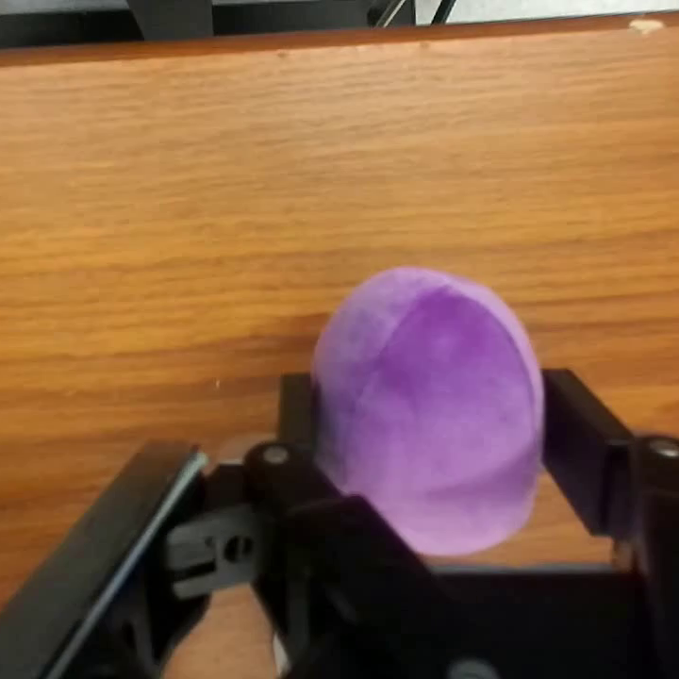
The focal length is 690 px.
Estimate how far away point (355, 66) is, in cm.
21.4
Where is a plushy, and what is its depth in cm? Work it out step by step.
Pixel: (425, 361)
Opposite edges: (428, 270), (428, 554)
Size in the image = 554 - 270 = 284 px
Actual size ~ 6.2 cm
Distance from the camera = focal length * actual size / size in the image = 690 * 6.2 / 284 = 15.1 cm
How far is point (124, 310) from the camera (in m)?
0.221
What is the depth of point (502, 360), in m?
0.145
